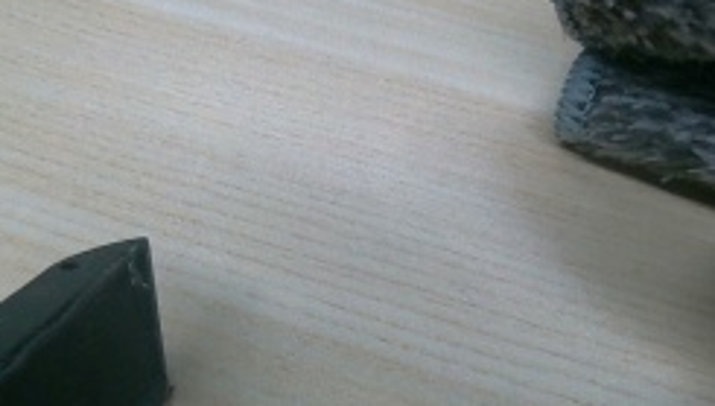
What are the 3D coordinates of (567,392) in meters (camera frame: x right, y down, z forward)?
(0.032, 0.029, 0.093)

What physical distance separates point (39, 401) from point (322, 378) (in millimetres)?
43

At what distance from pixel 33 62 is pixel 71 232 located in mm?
41

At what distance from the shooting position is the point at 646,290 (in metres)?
0.099

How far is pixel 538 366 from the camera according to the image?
9.5cm

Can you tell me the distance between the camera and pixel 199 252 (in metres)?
0.109

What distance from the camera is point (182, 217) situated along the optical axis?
11.2cm

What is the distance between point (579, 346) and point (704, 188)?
0.038 meters

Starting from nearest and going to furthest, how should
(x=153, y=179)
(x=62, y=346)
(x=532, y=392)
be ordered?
1. (x=62, y=346)
2. (x=532, y=392)
3. (x=153, y=179)

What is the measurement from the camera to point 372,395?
95 millimetres

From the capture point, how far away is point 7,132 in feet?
0.406

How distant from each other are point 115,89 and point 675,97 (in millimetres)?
101

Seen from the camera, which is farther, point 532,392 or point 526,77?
point 526,77

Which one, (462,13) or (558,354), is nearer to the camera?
(558,354)

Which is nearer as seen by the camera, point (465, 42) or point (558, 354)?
point (558, 354)

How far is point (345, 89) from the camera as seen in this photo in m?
0.123

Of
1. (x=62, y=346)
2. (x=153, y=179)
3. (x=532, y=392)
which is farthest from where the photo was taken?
(x=153, y=179)

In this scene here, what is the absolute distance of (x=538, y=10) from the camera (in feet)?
0.422

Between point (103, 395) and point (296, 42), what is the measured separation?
0.259 ft

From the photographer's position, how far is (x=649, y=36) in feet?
0.280

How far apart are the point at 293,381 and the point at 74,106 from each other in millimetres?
69

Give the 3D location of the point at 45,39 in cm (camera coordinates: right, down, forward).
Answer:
(-6.3, -3.3, 13.4)

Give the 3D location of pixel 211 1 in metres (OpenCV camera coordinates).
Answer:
(-0.030, -0.042, 0.136)
